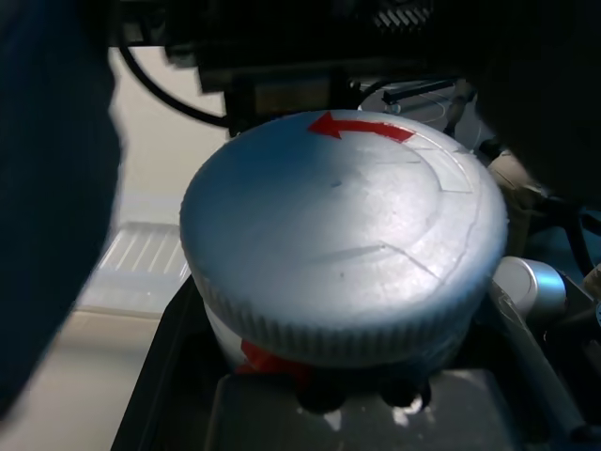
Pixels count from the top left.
### i need the depth for the spot at pixel (269,380)
Give it in centimetres. Answer in JSON.
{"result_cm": 6.2}

### From the camera, how far is the spot at pixel (267,380)? Give it in centimetres. Answer in JSON.
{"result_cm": 6.2}

### The spot at pixel (201,271) — depth? Give it in centimetres. Answer in JSON.
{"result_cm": 6.4}

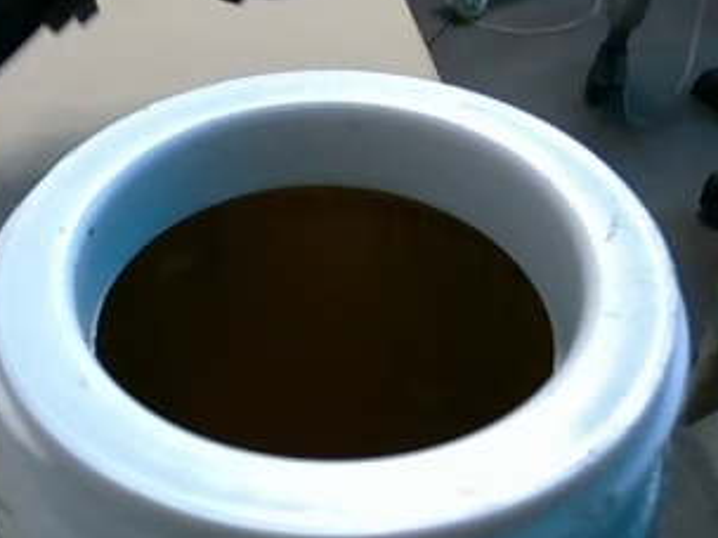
### i need the depth for the spot at pixel (43,399)
Give it in centimetres. Answer in JSON.
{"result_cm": 6.8}

### From the camera, how far is the spot at pixel (601,248)? Give it in centimetres. Answer in JSON.
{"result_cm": 8.4}

### The spot at pixel (445,145) — depth? Give it in centimetres. Answer in JSON.
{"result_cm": 9.5}

